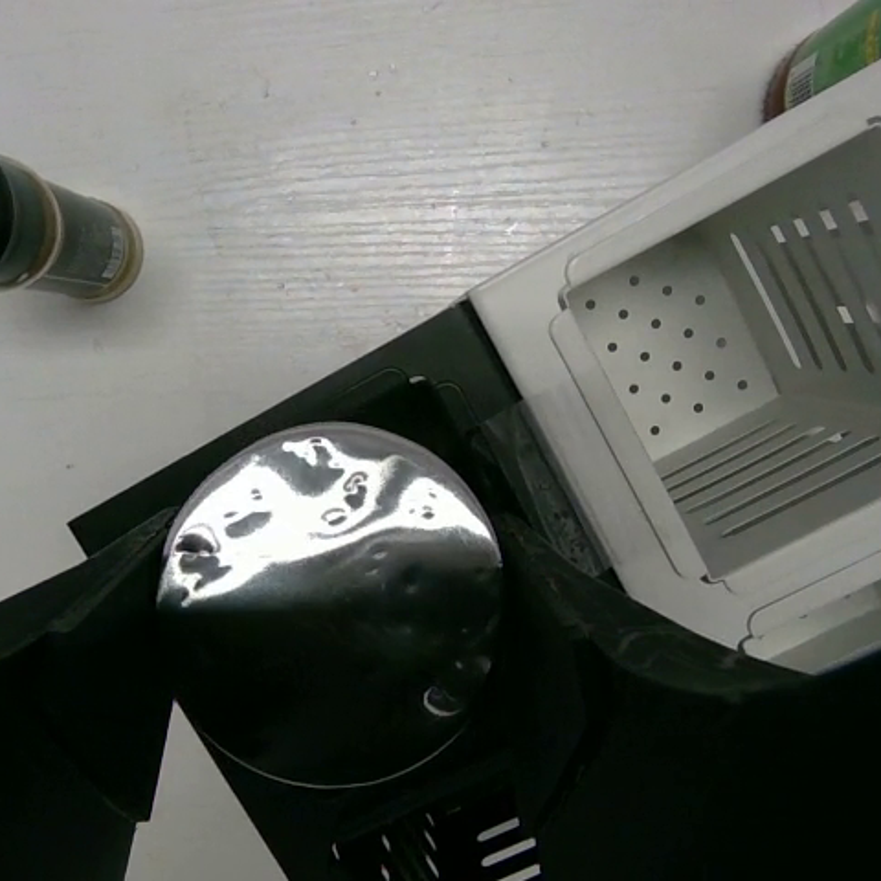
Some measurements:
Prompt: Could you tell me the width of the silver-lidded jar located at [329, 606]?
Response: 5.4 centimeters

